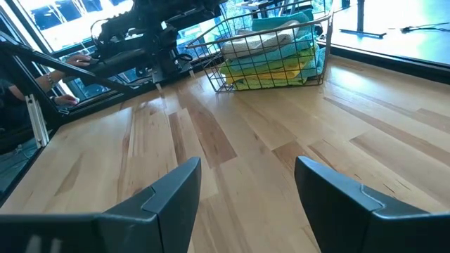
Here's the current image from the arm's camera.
Relative to the gripper, how far over to the left or right is the basket at (320, 60) in m?
Answer:
I'd say 0.171 m to the right.
Tool tip moves 0.8 m along its heading. Still short of the basket at (320, 60) afterwards?
Answer:
nope
